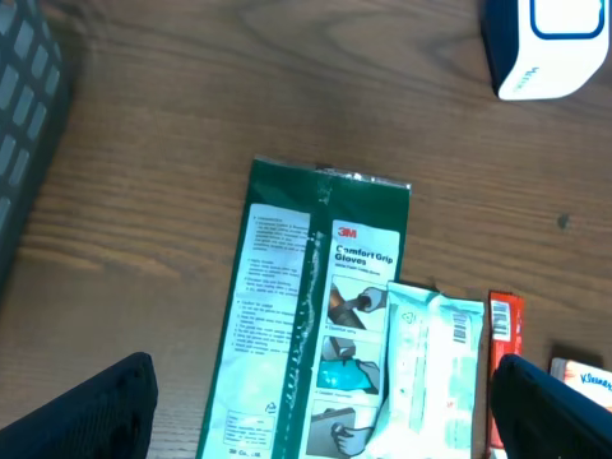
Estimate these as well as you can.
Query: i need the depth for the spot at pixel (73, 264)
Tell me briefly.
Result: Depth: 330 mm.
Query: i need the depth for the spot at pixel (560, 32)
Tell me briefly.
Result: Depth: 348 mm.
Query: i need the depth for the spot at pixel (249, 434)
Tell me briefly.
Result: Depth: 297 mm.
